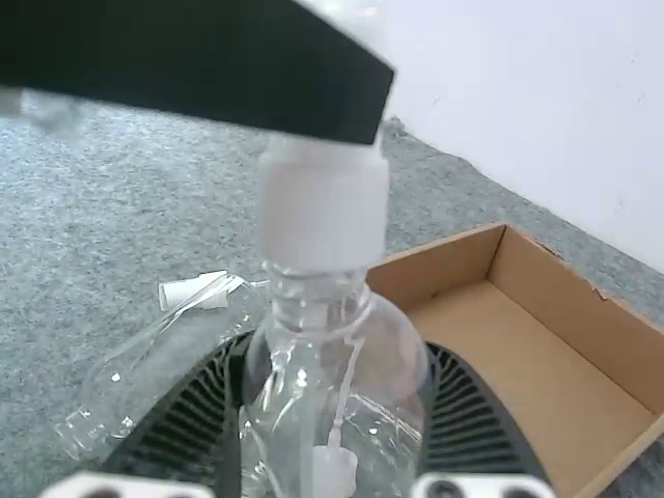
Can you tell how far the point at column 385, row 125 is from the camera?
585 millimetres.
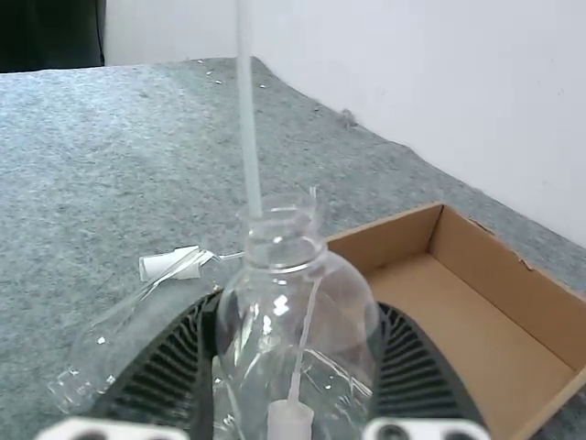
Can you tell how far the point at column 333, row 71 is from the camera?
593 millimetres.
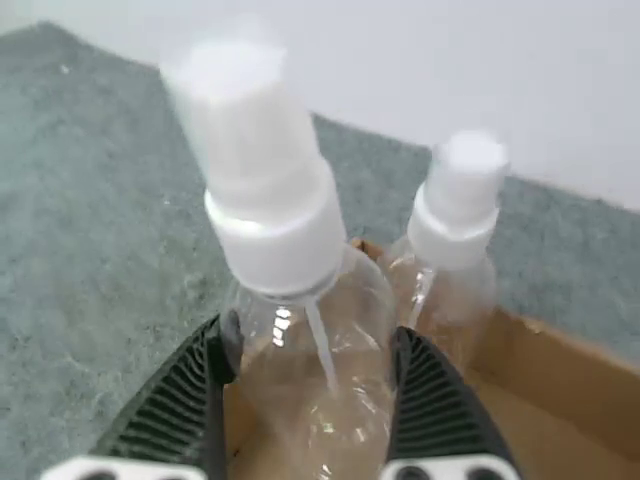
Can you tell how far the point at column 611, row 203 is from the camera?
308 millimetres.
